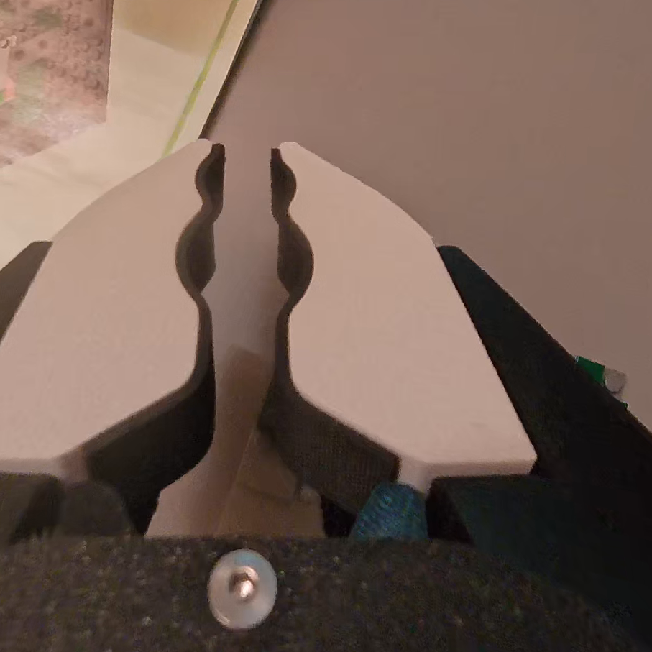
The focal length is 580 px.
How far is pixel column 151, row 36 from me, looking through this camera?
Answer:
0.172 m.
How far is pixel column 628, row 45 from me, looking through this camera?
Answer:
0.191 m.
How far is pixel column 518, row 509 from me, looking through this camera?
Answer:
0.069 m.
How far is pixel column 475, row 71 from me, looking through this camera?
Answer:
0.186 m.
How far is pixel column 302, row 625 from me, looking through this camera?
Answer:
0.054 m.
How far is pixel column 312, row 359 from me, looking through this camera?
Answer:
0.079 m.
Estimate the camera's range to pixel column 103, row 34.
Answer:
Its depth is about 0.171 m.
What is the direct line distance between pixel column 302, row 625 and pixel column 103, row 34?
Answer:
Straight line: 0.183 m.
